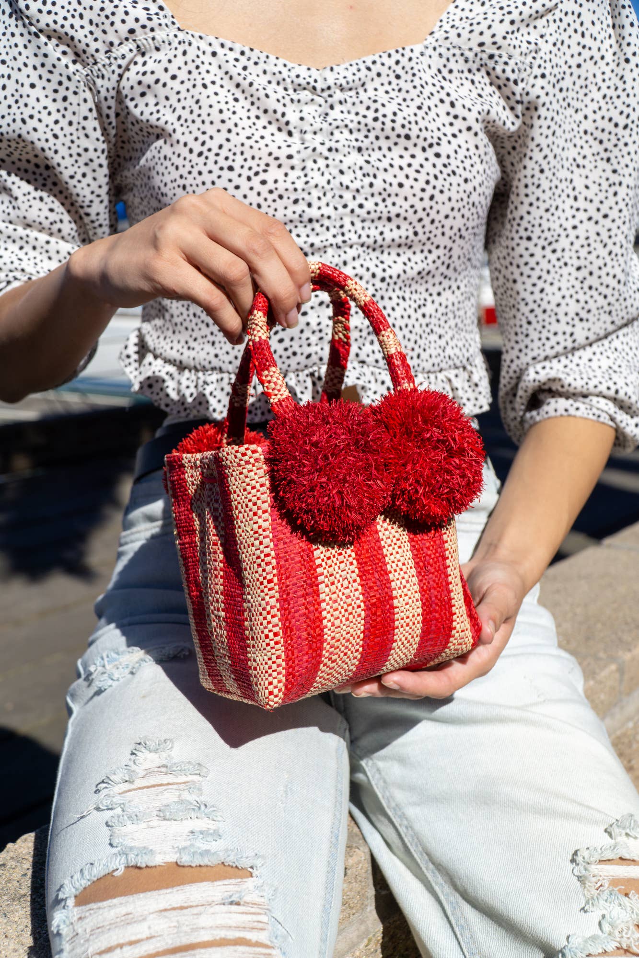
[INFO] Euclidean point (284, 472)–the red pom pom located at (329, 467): 0.03m
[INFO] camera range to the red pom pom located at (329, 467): 0.72m
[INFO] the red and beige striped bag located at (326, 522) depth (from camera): 0.73m
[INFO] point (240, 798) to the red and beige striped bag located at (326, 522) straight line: 0.19m
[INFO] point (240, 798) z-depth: 0.79m
